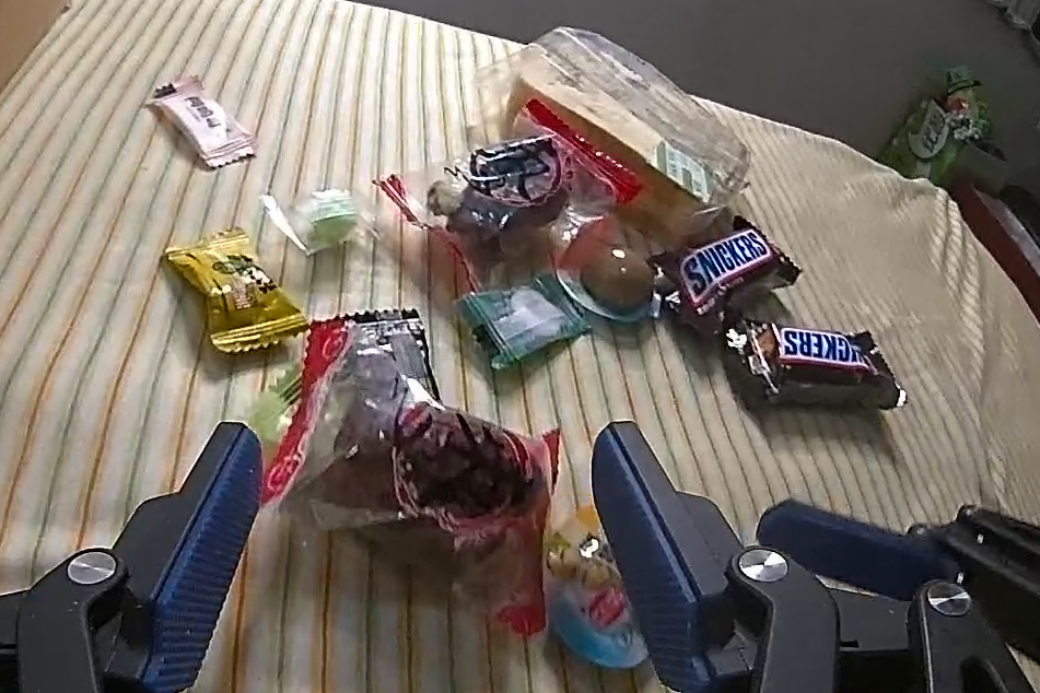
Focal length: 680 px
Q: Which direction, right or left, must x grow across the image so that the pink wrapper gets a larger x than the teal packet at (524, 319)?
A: left
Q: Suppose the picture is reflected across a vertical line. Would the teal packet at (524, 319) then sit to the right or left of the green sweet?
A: left
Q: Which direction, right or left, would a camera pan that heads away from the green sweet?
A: right
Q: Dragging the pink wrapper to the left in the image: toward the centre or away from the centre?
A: away from the centre
